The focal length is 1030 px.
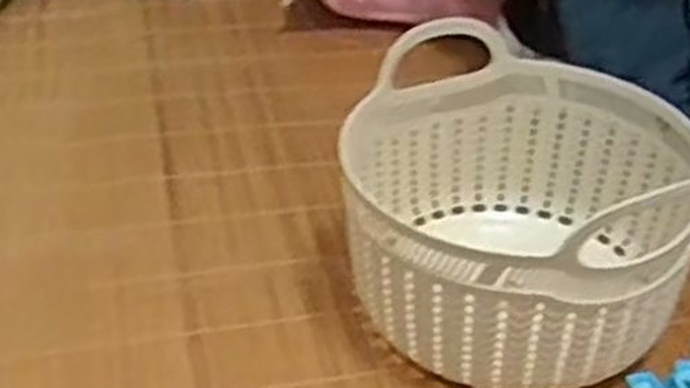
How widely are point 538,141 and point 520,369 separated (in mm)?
212

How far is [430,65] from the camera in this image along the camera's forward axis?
2.341 ft

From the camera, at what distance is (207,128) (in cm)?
86.1

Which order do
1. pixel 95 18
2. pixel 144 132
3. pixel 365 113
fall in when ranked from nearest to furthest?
1. pixel 365 113
2. pixel 144 132
3. pixel 95 18

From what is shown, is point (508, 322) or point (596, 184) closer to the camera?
point (508, 322)

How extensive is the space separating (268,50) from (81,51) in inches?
6.62

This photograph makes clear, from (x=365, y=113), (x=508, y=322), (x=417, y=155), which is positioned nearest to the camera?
(x=508, y=322)

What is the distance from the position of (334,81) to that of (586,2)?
24.9 cm

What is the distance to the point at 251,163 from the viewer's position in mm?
820

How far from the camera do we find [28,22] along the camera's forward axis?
100.8 centimetres

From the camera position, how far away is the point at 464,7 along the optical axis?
3.218 ft

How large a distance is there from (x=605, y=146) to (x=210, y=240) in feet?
0.948

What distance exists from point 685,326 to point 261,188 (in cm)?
32.7

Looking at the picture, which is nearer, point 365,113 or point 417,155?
point 365,113

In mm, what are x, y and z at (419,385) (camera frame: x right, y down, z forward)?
(45, 116, 625)

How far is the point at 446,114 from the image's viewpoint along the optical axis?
723 millimetres

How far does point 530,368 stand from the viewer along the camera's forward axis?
0.585m

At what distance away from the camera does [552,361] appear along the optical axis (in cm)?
57.9

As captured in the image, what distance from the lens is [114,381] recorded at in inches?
24.66

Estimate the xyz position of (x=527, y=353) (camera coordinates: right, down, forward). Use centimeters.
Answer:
(10.3, 8.9, 57.5)

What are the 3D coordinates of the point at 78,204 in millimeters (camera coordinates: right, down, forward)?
(-193, 7, 768)

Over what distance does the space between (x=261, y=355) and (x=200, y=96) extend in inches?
13.00

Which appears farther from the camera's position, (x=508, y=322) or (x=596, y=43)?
(x=596, y=43)
